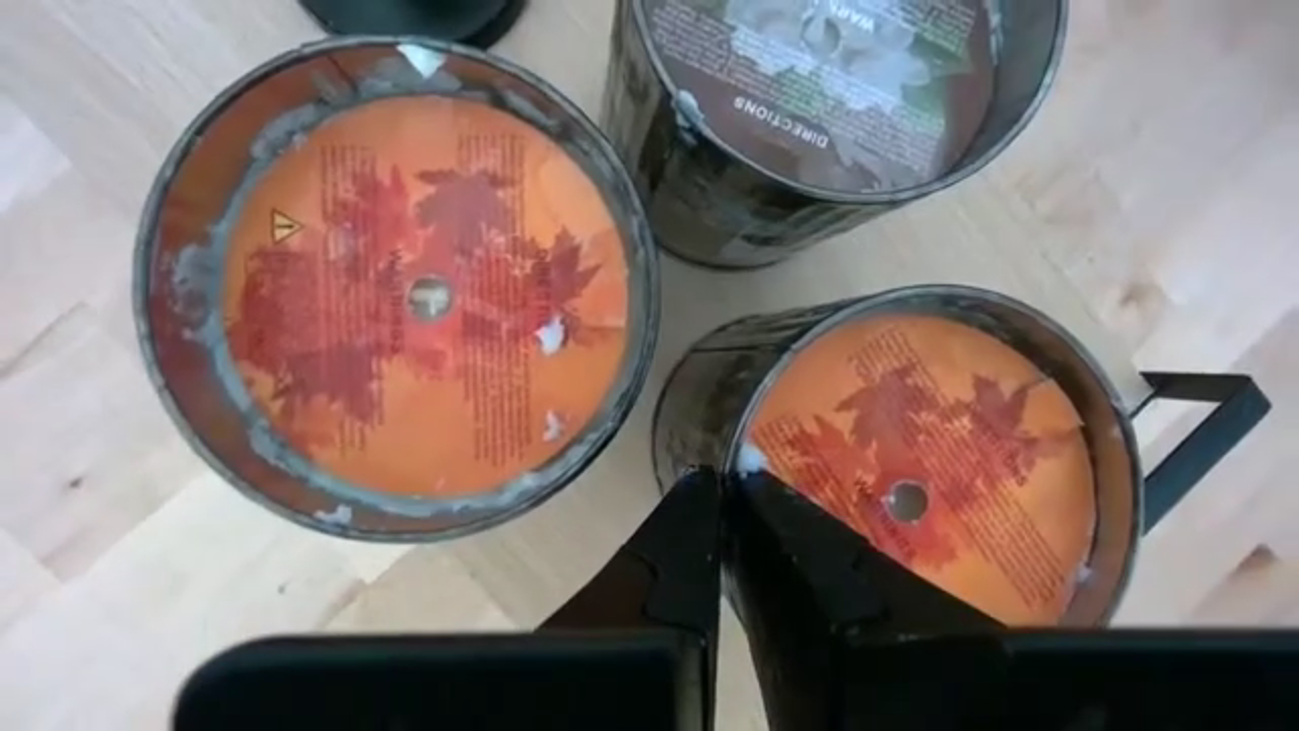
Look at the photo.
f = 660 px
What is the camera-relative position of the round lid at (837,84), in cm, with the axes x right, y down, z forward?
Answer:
(3.2, -5.0, 11.4)
